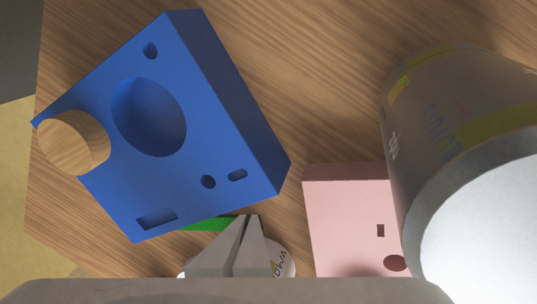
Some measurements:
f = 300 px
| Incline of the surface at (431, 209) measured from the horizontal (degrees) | 45 |
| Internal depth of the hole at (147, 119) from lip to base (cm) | 1.7 |
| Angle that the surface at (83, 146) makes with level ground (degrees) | 1 |
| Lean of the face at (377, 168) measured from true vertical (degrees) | 0 |
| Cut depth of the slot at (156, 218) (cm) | 0.4 |
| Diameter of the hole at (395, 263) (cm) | 1.6 |
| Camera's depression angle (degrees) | 59 |
